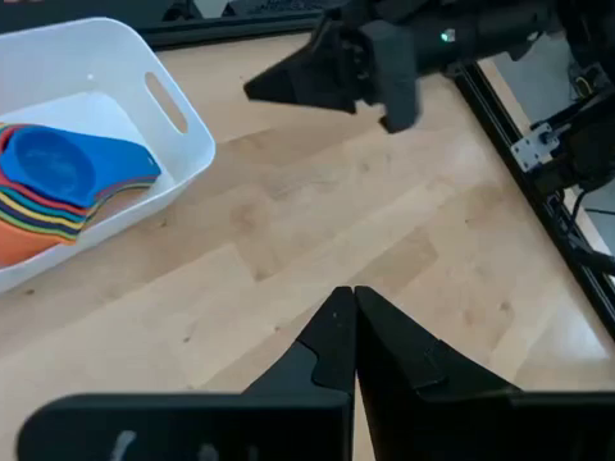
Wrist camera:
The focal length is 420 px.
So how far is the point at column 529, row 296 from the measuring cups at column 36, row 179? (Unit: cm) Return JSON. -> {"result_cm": 63.8}
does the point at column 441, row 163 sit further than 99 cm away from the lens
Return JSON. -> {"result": false}
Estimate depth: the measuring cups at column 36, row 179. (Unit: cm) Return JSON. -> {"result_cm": 24.3}
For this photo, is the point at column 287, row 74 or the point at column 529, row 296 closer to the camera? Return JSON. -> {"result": "point at column 287, row 74"}
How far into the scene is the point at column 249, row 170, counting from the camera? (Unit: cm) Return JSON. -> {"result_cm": 43.1}
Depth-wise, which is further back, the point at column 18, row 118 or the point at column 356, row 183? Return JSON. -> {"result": "point at column 356, row 183"}
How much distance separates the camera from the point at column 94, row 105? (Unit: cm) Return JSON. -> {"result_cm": 36.6}
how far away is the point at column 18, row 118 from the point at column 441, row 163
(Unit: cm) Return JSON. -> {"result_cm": 51.7}
